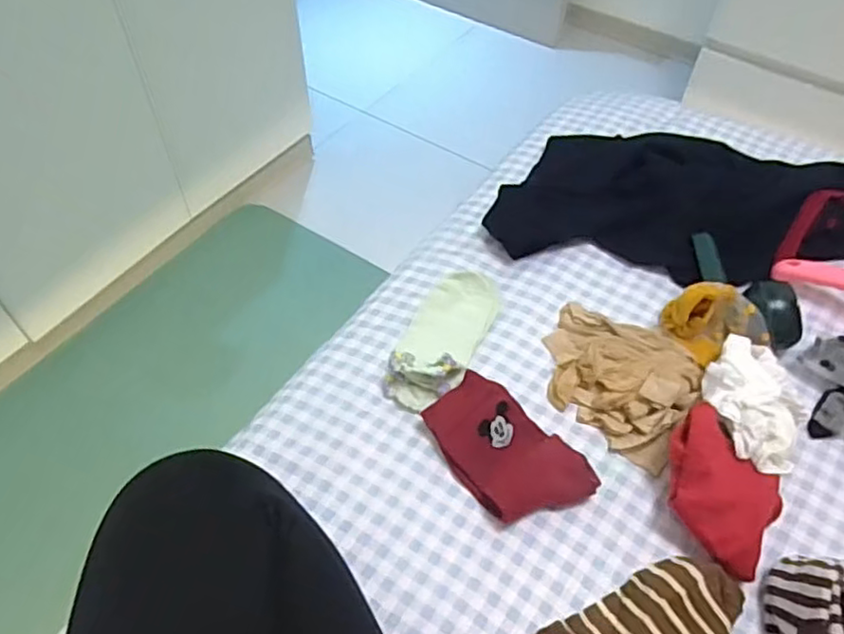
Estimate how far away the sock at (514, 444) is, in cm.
57.9
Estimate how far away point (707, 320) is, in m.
0.612
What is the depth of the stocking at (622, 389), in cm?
62.6
